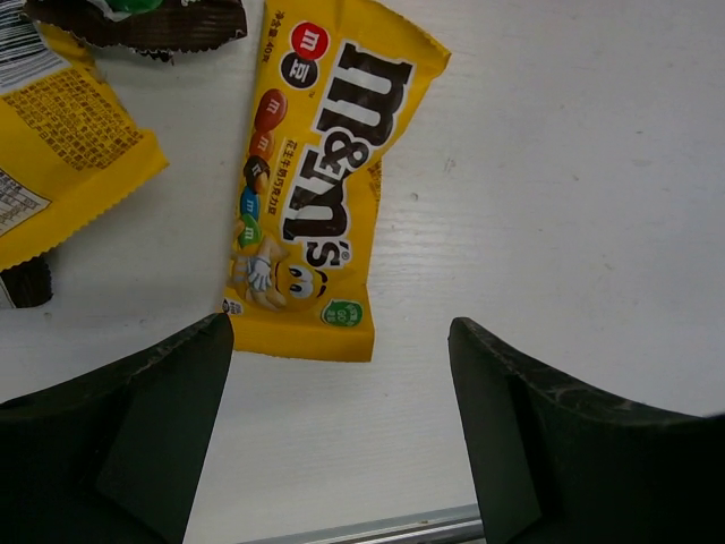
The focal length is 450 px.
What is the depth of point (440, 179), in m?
0.192
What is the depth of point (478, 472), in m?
0.113
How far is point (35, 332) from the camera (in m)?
0.171
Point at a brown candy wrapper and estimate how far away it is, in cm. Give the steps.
Position in the image: (202, 25)
Edge pixels: (64, 30), (246, 30)
Span in the image = 246 - 64 = 182 px
Real span ≈ 5.0 cm
Distance = focal length * real span / span in the image = 450 * 5.0 / 182 = 12.4 cm
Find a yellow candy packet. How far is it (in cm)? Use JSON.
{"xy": [74, 152], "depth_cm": 12.6}
